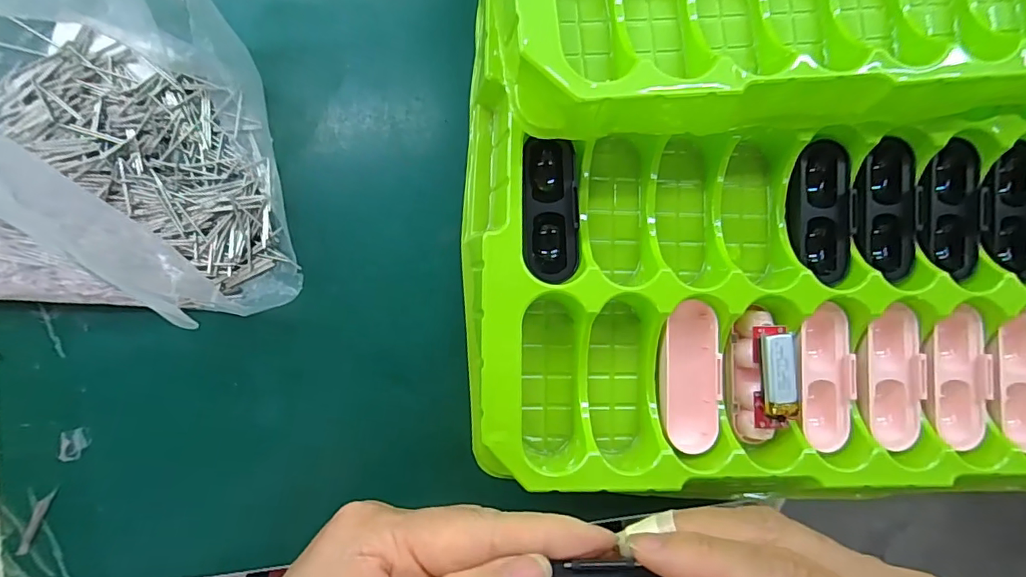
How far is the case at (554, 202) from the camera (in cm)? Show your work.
Edges: (551, 139), (550, 284)
Physical span: about 6.4 cm
Apparent span = sqrt((551 - 550)^2 + (284 - 139)^2) = 145 px
Focal length: about 500 px
Depth = focal length * physical span / apparent span = 500 * 6.4 / 145 = 22.1 cm
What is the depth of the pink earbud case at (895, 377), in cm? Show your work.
Edges: (892, 305), (896, 452)
Physical span: about 6.7 cm
Apparent span = sqrt((896 - 892)^2 + (452 - 305)^2) = 147 px
Depth = focal length * physical span / apparent span = 500 * 6.7 / 147 = 22.8 cm
